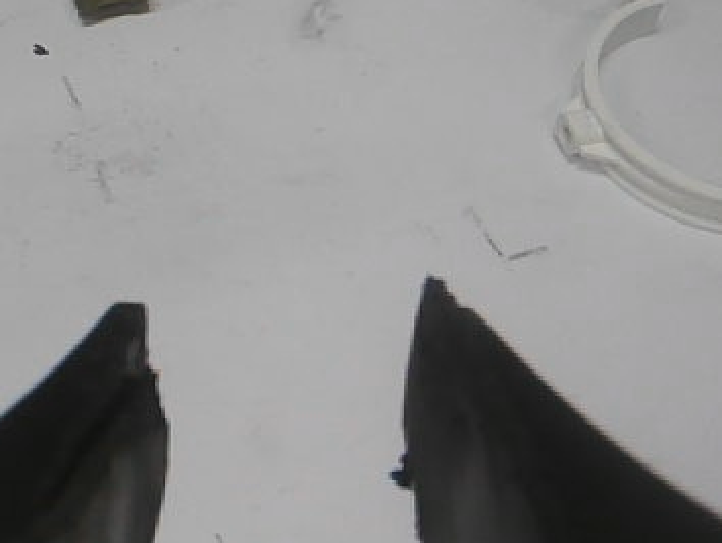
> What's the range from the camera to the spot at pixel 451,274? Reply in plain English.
Looks like 38.9 cm.
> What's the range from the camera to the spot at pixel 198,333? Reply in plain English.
Looks like 36.7 cm.
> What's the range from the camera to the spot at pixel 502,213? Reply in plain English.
Looks like 40.7 cm.
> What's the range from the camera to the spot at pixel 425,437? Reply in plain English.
Looks like 11.7 cm.
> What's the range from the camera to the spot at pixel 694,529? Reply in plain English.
Looks like 7.9 cm.
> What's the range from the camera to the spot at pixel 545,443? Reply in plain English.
Looks like 9.2 cm.
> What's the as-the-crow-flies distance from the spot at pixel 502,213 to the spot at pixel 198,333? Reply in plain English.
Around 13.1 cm.
